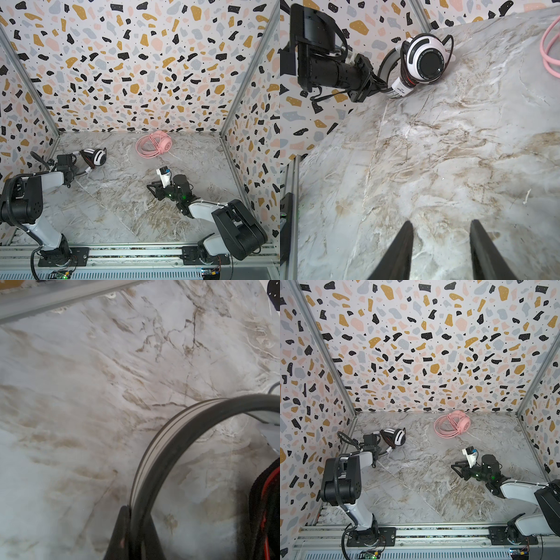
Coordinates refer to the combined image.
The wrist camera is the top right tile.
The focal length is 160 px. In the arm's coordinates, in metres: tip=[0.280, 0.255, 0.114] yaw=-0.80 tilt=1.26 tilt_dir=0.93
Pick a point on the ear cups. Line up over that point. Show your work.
Ear cups: pixel (427, 63)
Going straight down, the gripper lands at: (482, 255)
Offset right in the image ≈ -0.044 m
Offset up in the image ≈ 0.325 m
Image right, in the arm's axes = (cos(yaw), sin(yaw)) = (cos(-0.80), sin(-0.80)) = (0.697, -0.717)
Image up, in the arm's axes = (-sin(yaw), cos(yaw)) = (0.717, 0.697)
Move = offset right · image right + offset up · image up = -0.044 · (0.697, -0.717) + 0.325 · (0.717, 0.697) = (0.202, 0.258) m
Goal = tip + move = (0.280, 0.255) + (0.202, 0.258) = (0.482, 0.513) m
Length of the move = √(0.202² + 0.258²) = 0.328 m
Lined up before moving (within 0.02 m)? 0.328 ≥ 0.02, so no
